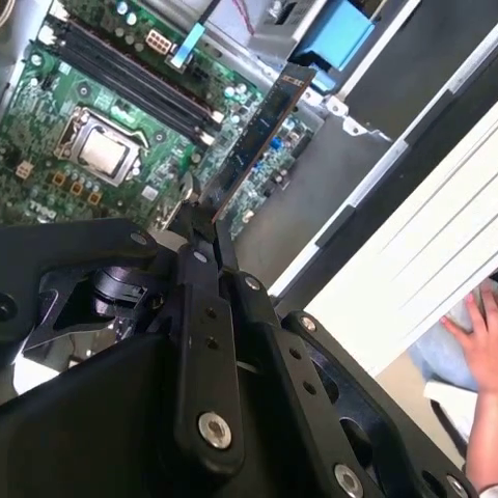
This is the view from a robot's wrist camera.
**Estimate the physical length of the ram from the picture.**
60 millimetres.

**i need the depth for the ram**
154 millimetres.

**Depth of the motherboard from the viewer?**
386 millimetres.

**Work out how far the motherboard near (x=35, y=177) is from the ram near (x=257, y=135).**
289 millimetres.

